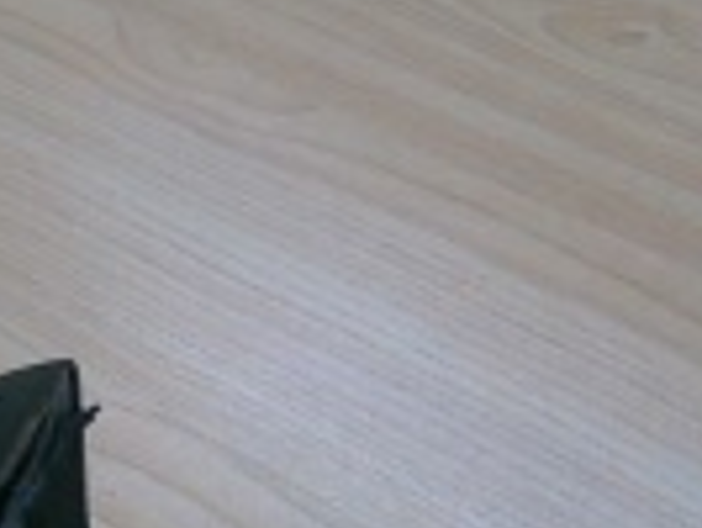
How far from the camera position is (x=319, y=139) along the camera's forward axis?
0.300 meters

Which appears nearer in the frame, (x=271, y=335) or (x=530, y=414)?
(x=530, y=414)

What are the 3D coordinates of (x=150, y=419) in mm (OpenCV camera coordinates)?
(-44, 34, 248)

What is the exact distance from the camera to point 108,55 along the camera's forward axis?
0.334m

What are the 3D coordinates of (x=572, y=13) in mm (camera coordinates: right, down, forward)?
(60, -67, 321)

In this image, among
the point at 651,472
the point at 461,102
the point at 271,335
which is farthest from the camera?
the point at 461,102

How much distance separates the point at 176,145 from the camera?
1.000 ft

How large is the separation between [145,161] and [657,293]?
135 millimetres

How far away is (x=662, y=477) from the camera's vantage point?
225mm

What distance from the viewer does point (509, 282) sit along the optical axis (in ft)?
0.857

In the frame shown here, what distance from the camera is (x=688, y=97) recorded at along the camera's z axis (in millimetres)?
293

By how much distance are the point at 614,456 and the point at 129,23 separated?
197 mm

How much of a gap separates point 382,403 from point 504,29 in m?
0.125

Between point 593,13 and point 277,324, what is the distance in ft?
0.424

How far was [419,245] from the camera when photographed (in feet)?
0.891

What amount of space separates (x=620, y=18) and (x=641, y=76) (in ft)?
0.078

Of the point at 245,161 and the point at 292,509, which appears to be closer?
the point at 292,509

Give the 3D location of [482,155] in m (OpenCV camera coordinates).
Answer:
(0.032, -0.026, 0.289)

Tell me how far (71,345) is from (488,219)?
0.102 m

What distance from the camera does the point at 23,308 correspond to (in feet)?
0.899

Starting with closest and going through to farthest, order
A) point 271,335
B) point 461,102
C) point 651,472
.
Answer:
1. point 651,472
2. point 271,335
3. point 461,102

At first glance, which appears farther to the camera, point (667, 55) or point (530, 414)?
point (667, 55)

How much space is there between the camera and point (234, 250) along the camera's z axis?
10.93 inches
